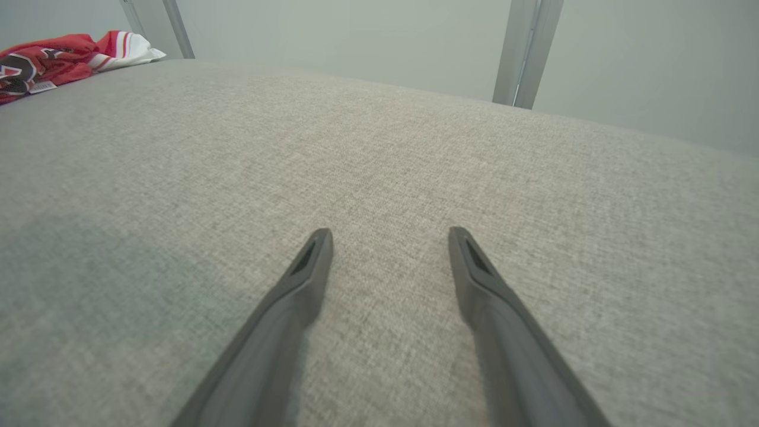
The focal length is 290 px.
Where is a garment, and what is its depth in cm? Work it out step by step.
Position in the image: (61, 60)
Opposite edges: (69, 34), (82, 78)
Apparent size = sqrt((82 - 69)^2 + (78 - 34)^2) = 46 px
True size: about 5.1 cm
Depth = focal length * true size / apparent size = 290 * 5.1 / 46 = 32.2 cm
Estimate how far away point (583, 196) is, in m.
0.13
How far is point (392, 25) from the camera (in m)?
0.52
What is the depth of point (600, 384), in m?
0.07
